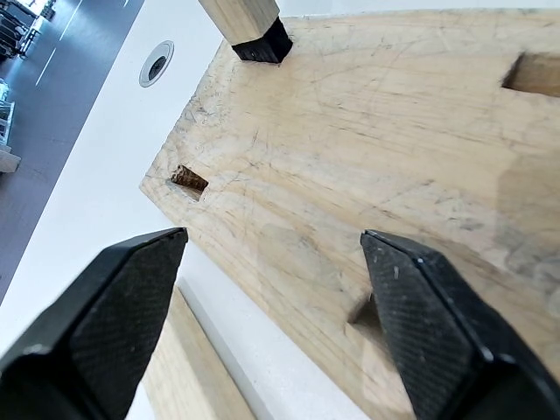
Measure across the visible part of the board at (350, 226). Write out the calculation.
Physical size ≈ 17.0 cm
Opposite edges: (350, 17), (350, 396)
Apparent size = 396 - 17 = 379 px
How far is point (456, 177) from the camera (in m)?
0.092
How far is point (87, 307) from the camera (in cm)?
5.4
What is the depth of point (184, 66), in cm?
27.6
